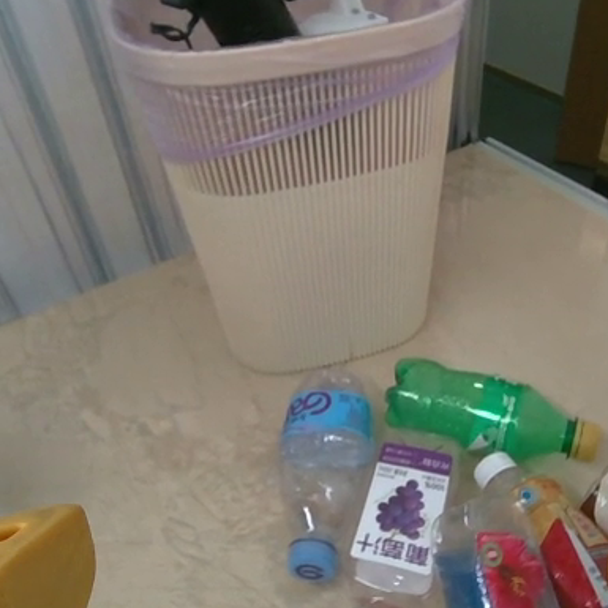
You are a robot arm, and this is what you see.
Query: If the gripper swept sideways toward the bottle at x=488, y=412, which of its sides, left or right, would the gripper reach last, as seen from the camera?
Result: Right.
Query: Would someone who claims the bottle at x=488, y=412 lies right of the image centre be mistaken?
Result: No.
